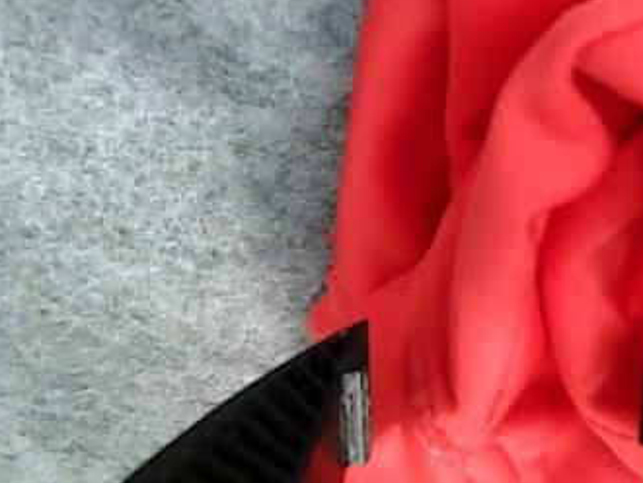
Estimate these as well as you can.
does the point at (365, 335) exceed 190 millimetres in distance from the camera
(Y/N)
N
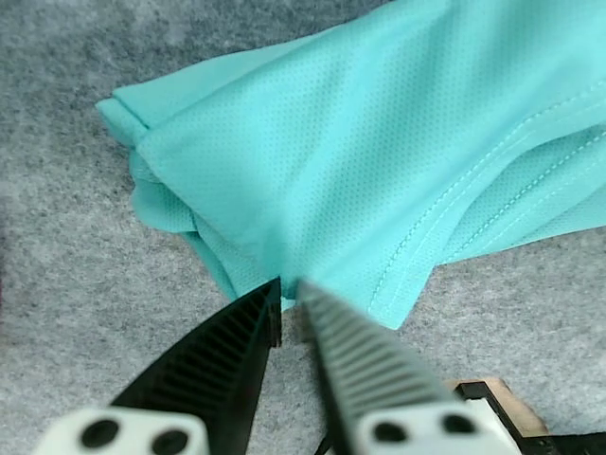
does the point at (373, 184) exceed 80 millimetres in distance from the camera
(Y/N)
Y
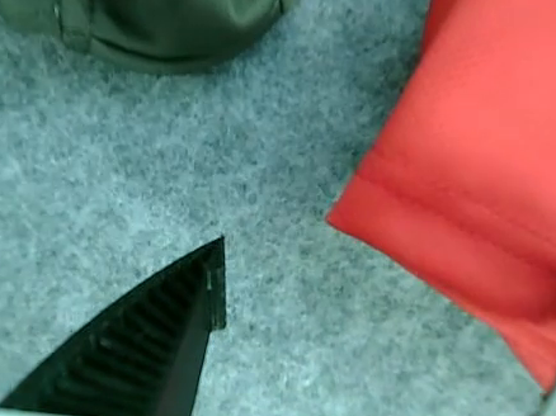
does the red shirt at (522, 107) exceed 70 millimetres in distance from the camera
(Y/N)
Y
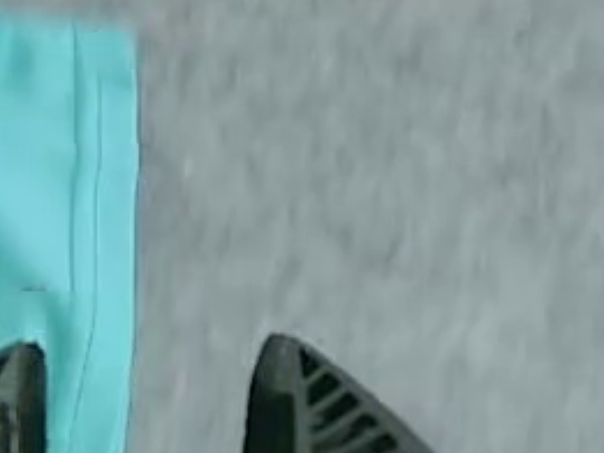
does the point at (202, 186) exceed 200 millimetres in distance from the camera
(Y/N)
Y
